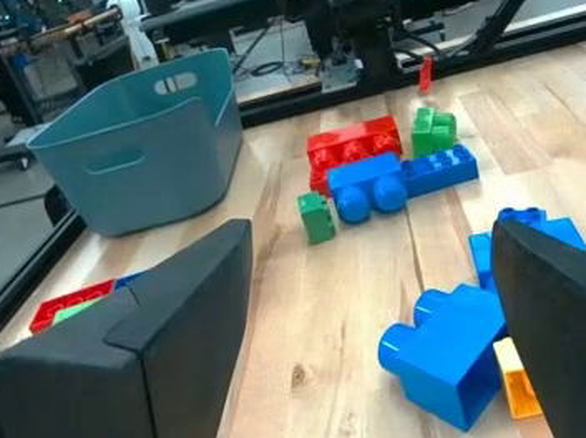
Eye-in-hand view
Q: Should a planner that only sees the left half of the picture be able to grasp the chunky blue brick at pixel [444, 168]?
A: no
Q: To bring the camera into contact with one of the chunky blue brick at pixel [444, 168] or the small yellow block at pixel [522, 405], which needs more travel?
A: the chunky blue brick
Q: With depth measured from the camera, does `depth(the chunky blue brick at pixel [444, 168]) < depth(the small yellow block at pixel [522, 405])` hold?
A: no
Q: If the small yellow block at pixel [522, 405] were removed, would the number of items to the left of the gripper, from the camera's view, go down?
A: no
